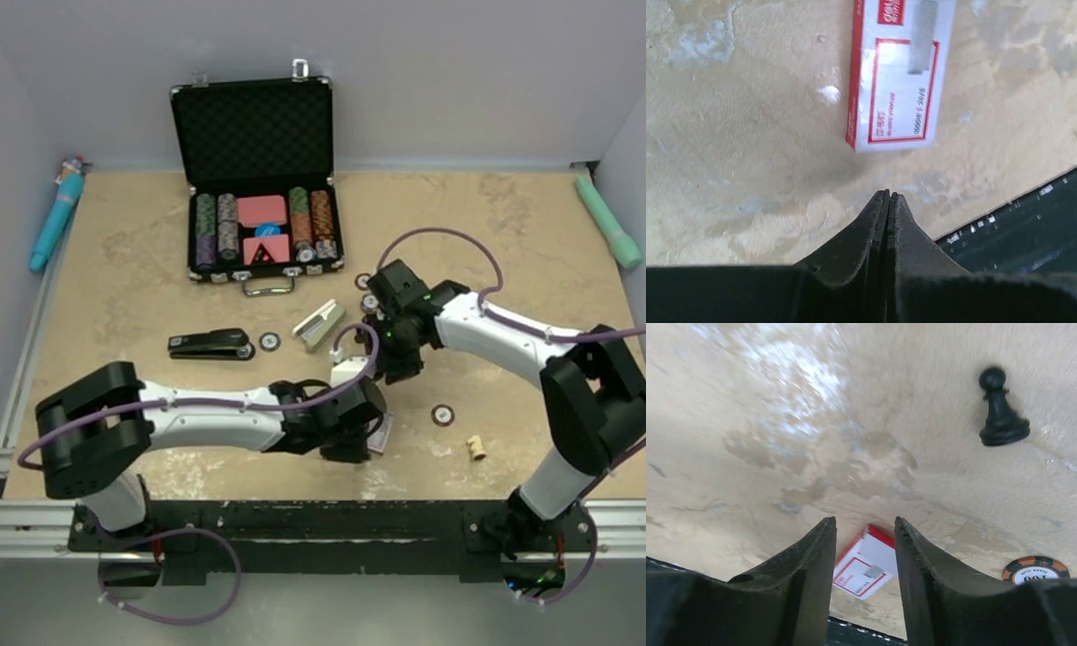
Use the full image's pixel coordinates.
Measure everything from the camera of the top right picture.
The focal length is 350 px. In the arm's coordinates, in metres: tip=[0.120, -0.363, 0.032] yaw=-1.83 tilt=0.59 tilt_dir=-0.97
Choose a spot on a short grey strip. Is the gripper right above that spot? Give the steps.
Short grey strip: at (924, 36)
Going straight down, the gripper lands at: (870, 173)
Error right in the picture ≈ 0.018 m
Error up in the picture ≈ 0.066 m
Picture right, in the arm's axes = (cos(yaw), sin(yaw)) = (cos(-1.83), sin(-1.83)) = (-0.256, -0.967)
Picture up, in the arm's axes = (-sin(yaw), cos(yaw)) = (0.967, -0.256)
Move = error right × picture right + error up × picture up = 0.018 × (-0.256, -0.967) + 0.066 × (0.967, -0.256) = (0.059, -0.034) m
Target = tip + move = (0.120, -0.363) + (0.059, -0.034) = (0.179, -0.397) m
Length of the move = √(0.059² + (-0.034)²) = 0.068 m
Lined up (within 0.02 m)? 0.068 ≥ 0.02, so no
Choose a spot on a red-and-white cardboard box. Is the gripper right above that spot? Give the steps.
Red-and-white cardboard box: at (900, 57)
Going straight down, the gripper lands at: (870, 173)
Error right in the picture ≈ 0.007 m
Error up in the picture ≈ 0.058 m
Picture right, in the arm's axes = (cos(yaw), sin(yaw)) = (cos(-1.83), sin(-1.83)) = (-0.256, -0.967)
Picture up, in the arm's axes = (-sin(yaw), cos(yaw)) = (0.967, -0.256)
Move = error right × picture right + error up × picture up = 0.007 × (-0.256, -0.967) + 0.058 × (0.967, -0.256) = (0.054, -0.022) m
Target = tip + move = (0.120, -0.363) + (0.054, -0.022) = (0.174, -0.385) m
Length of the move = √(0.054² + (-0.022)²) = 0.058 m
Lined up (within 0.02 m)? 0.058 ≥ 0.02, so no
